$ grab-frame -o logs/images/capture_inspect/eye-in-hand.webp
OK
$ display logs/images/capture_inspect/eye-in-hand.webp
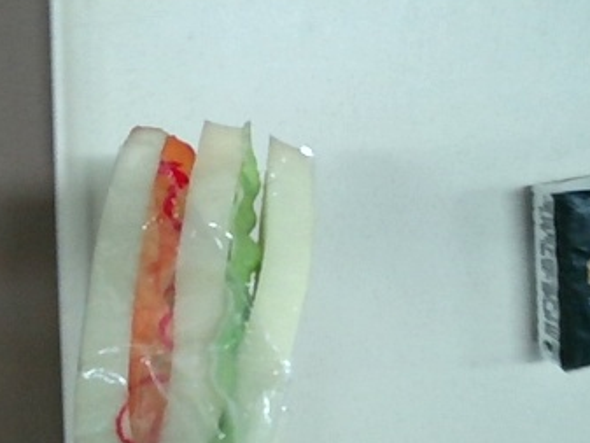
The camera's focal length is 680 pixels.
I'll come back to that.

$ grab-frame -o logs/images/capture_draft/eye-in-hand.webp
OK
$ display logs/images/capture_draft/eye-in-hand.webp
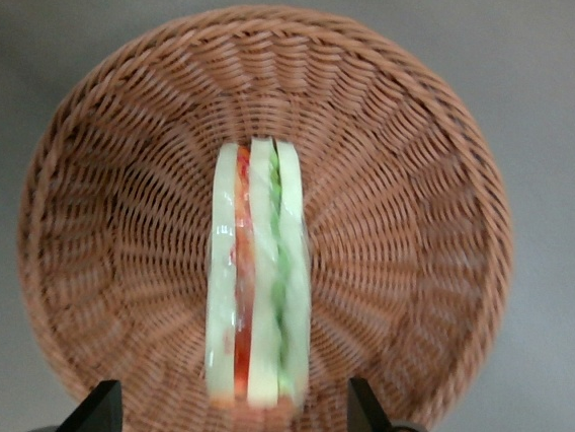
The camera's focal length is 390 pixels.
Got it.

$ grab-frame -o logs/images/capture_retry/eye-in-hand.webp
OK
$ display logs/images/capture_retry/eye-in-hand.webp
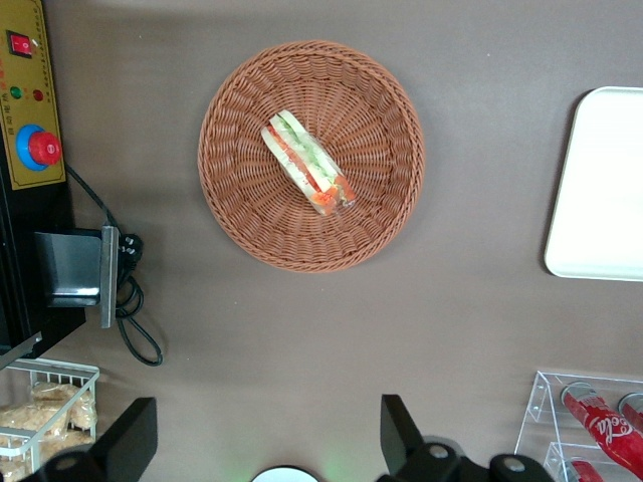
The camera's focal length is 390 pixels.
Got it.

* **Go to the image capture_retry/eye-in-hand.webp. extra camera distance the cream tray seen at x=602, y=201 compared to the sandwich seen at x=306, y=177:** 0.098 m
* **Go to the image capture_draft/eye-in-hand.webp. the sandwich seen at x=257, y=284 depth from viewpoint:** 0.182 m
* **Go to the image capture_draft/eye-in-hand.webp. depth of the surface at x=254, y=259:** 0.187 m
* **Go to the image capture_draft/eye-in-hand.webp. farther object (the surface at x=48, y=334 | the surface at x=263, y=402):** the surface at x=48, y=334
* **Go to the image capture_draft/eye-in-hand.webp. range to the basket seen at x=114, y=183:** 0.258 m
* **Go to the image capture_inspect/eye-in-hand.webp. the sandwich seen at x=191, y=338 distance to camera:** 0.127 m
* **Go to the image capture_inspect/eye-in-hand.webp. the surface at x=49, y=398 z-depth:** 0.262 m
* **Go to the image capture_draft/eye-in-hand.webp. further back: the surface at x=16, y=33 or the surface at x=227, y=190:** the surface at x=16, y=33
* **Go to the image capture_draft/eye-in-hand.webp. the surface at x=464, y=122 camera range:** 0.215 m
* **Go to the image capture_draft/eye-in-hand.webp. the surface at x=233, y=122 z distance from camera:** 0.256 m
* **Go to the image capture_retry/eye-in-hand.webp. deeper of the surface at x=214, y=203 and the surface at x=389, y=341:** the surface at x=389, y=341
